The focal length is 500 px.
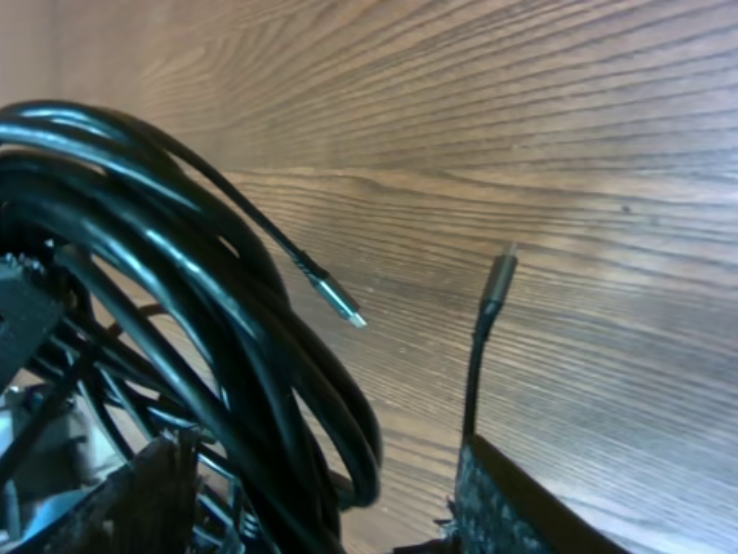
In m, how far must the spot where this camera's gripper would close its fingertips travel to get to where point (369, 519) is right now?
0.321

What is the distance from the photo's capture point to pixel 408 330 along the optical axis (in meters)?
0.338

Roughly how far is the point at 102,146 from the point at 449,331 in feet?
0.821

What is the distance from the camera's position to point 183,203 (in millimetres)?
99

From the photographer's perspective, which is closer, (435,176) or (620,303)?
(620,303)

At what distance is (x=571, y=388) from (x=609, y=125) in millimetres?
133

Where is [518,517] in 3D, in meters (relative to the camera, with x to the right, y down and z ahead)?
(0.019, 0.031, 0.065)

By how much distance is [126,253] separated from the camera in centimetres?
9.8

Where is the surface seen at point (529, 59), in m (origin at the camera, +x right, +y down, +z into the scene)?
(0.084, -0.115, 0.267)

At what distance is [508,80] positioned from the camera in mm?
276

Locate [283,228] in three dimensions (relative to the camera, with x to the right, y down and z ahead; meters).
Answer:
(-0.073, -0.041, 0.418)

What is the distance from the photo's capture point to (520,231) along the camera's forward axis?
28.0cm

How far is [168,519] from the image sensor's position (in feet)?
0.260

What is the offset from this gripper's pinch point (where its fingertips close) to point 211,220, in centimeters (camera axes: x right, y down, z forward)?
(-2.6, -4.6, 0.6)

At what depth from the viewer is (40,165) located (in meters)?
0.105

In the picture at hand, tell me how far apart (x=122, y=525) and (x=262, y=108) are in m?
0.407

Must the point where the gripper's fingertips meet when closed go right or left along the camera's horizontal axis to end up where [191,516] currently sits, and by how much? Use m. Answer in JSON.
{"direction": "left", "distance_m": 0.027}

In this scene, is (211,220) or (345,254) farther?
(345,254)

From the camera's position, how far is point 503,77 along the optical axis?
0.278m

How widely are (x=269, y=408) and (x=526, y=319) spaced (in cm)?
20.6

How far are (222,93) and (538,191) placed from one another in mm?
325

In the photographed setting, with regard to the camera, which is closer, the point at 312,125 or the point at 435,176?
the point at 435,176

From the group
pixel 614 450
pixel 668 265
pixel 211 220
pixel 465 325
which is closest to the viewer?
pixel 211 220

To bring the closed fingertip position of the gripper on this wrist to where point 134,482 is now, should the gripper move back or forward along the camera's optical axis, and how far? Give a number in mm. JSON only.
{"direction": "back", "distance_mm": 26}

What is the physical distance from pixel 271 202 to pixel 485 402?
241 millimetres

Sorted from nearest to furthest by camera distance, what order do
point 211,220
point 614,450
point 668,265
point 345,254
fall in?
1. point 211,220
2. point 668,265
3. point 614,450
4. point 345,254

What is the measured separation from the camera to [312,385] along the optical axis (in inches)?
4.16
